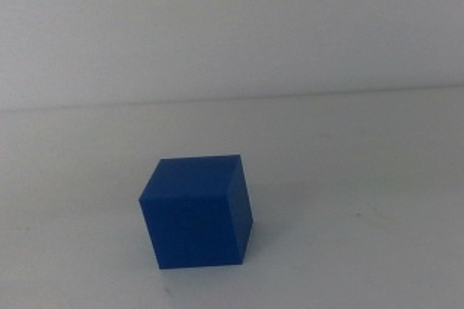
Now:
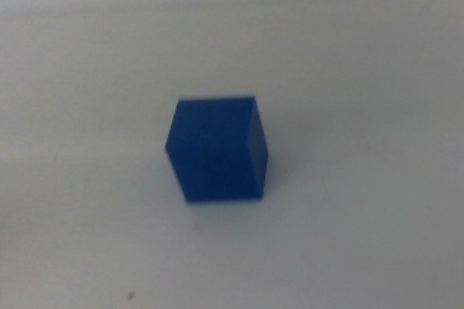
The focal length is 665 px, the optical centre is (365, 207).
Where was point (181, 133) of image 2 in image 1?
[159, 186]
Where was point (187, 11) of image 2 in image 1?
[178, 106]
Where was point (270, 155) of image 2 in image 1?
[254, 223]
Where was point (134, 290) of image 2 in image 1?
out of view
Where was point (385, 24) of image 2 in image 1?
[377, 112]
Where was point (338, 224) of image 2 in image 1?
[325, 284]
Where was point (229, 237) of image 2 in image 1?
[202, 299]
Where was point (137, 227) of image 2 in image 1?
[101, 292]
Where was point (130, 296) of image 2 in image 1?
out of view
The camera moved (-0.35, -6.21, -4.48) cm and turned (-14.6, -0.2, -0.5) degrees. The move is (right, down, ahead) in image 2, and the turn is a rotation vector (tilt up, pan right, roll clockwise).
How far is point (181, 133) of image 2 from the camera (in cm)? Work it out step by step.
In image 1: (159, 186)
Lens distortion: small
Without the rotation = (159, 186) rotated by (14.6, 0.2, 0.5) degrees = (154, 9)
Parallax in y = 9 - 133 = -124 px
Pixels from centre = 9 - 207 = -198 px
Depth = (focal length * move down - pixels from centre * move ahead) / parallax = (665 * (-6.21) - (-198) * (-4.48)) / (-124) = (-4129.65 - 887.04) / (-124) = -5016.69 / (-124) = 40.5 cm
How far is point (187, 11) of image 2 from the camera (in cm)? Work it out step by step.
In image 1: (178, 106)
Lens distortion: small
Without the rotation = (178, 106) rotated by (14.6, 0.2, 0.5) degrees = (168, -80)
Parallax in y = -80 - 11 = -91 px
Pixels from centre = -80 - 207 = -287 px
Depth = (focal length * move down - pixels from centre * move ahead) / parallax = (665 * (-6.21) - (-287) * (-4.48)) / (-91) = (-4129.65 - 1285.76) / (-91) = -5415.41 / (-91) = 59.5 cm
